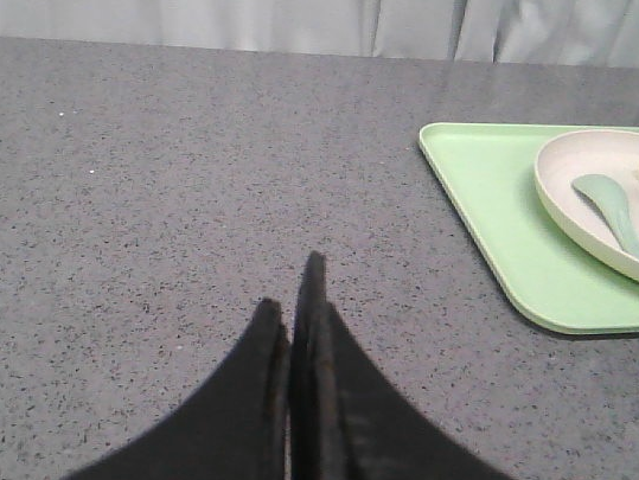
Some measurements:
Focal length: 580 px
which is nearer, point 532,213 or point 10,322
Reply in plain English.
Point 10,322 is the nearer one.

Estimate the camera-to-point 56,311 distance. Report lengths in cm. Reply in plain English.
Somewhere near 34.4 cm.

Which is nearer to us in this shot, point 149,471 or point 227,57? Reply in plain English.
Point 149,471 is closest.

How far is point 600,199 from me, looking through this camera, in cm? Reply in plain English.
That's 48.0 cm.

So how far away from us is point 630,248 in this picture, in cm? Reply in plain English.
44.6 cm, roughly.

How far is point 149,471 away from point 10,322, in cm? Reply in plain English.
31.6 cm or so.

